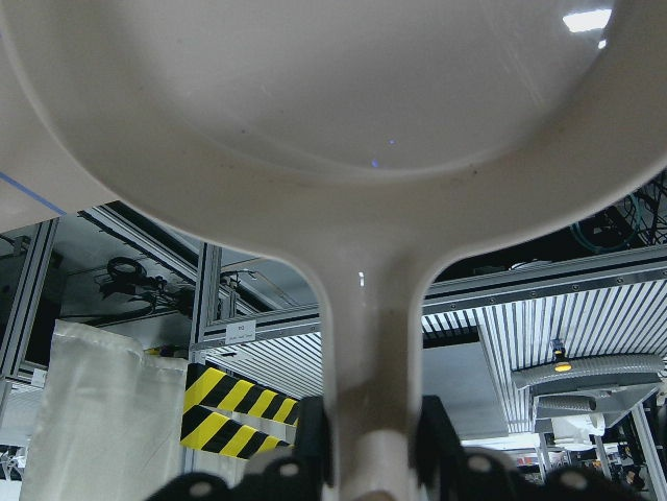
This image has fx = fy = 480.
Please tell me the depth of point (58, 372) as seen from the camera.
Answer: approximately 1534 millimetres
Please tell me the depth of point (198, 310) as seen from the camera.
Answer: approximately 1219 millimetres
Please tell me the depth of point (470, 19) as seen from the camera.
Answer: approximately 174 millimetres
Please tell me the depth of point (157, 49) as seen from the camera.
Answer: approximately 180 millimetres
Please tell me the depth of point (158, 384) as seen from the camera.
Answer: approximately 1909 millimetres
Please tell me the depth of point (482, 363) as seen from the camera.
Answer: approximately 1328 millimetres
